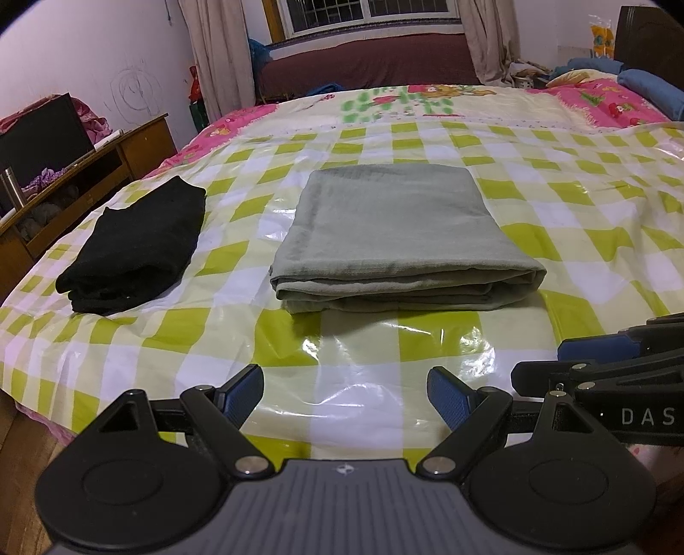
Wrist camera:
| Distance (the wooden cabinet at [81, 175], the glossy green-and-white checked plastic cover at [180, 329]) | 1457 mm. |
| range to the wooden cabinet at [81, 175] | 1037 mm. |
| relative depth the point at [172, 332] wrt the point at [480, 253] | 54 mm. |
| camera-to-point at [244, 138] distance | 706 mm. |
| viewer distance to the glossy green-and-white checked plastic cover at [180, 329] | 262 mm. |
